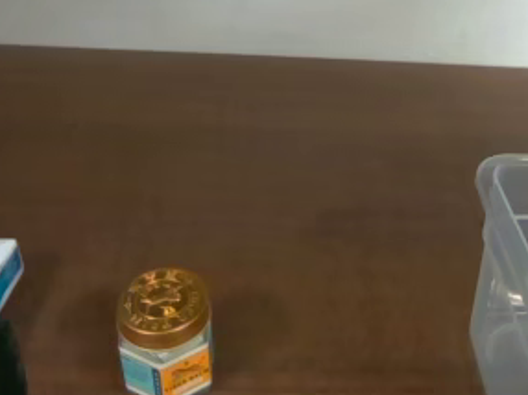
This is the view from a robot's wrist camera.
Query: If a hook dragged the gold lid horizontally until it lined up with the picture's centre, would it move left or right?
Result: Right.
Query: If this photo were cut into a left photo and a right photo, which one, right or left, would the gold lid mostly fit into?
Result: Left.
